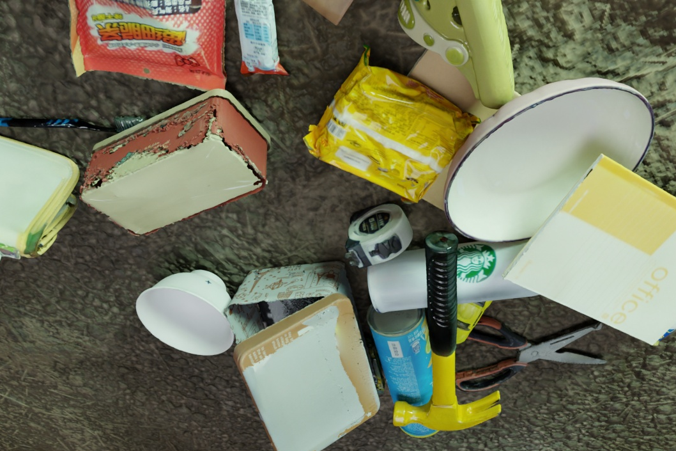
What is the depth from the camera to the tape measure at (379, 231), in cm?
61.0
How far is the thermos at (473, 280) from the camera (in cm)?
62.4
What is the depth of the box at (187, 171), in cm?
56.0
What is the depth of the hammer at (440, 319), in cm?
63.2
